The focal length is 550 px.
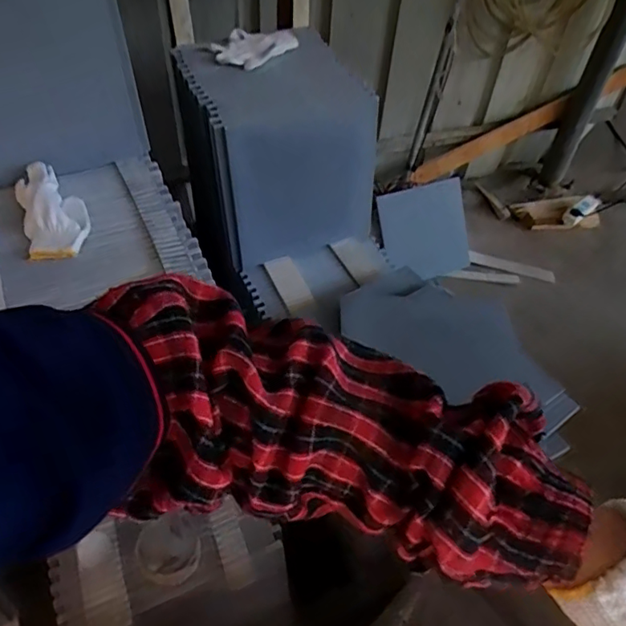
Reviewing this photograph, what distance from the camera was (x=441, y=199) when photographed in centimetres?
168.4

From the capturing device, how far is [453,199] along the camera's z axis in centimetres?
169.1

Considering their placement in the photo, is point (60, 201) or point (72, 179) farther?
point (72, 179)

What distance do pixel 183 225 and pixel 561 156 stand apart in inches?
67.90

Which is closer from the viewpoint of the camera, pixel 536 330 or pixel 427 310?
pixel 427 310

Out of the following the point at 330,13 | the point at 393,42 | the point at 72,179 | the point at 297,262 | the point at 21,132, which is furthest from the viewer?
the point at 393,42

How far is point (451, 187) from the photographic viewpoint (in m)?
1.673

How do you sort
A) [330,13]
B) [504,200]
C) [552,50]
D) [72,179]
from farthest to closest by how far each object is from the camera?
[504,200], [552,50], [330,13], [72,179]

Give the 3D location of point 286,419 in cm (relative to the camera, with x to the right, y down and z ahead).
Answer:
(-1.2, 4.7, 24.2)

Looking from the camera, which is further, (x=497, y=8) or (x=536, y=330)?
(x=536, y=330)

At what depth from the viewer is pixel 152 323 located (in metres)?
0.237

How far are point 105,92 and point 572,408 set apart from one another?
0.831 metres

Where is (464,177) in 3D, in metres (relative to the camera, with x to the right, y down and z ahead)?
(0.561, -0.501, 2.022)

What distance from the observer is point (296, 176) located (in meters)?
1.028

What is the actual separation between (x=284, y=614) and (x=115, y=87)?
0.878 meters

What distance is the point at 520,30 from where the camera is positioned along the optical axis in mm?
1628

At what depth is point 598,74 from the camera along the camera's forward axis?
1804mm

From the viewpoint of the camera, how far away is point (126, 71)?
2.265 feet

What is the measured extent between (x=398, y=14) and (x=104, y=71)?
1.120m

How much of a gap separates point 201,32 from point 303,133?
42.7cm

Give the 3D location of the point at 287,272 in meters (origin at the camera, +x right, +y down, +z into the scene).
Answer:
(-0.054, -0.086, 1.162)

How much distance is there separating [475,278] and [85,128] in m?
1.359

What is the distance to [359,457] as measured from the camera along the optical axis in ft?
0.784
